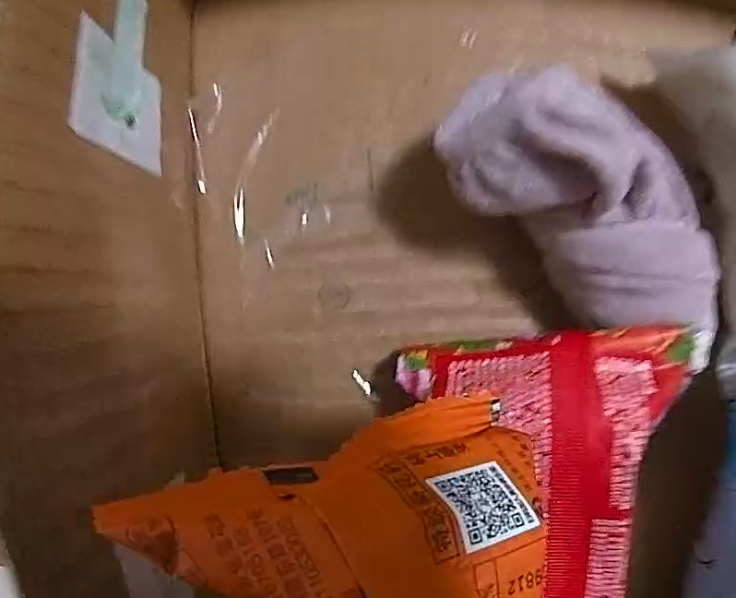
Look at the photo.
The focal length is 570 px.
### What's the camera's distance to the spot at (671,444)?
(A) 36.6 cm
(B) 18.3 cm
B

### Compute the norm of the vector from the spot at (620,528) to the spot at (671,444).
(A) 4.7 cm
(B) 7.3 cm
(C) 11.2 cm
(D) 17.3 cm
A

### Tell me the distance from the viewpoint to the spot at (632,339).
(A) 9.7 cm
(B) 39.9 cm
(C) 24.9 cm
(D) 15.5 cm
D

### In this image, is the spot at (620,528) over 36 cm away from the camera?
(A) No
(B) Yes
A

